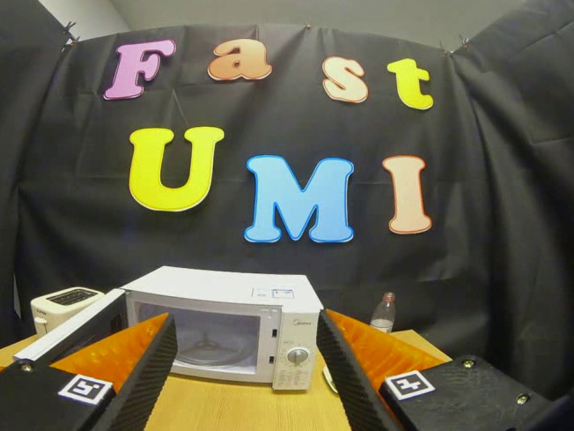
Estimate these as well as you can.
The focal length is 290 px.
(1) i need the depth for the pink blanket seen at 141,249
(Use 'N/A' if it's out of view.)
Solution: N/A
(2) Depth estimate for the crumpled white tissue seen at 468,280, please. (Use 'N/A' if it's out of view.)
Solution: N/A
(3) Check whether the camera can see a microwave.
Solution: Yes
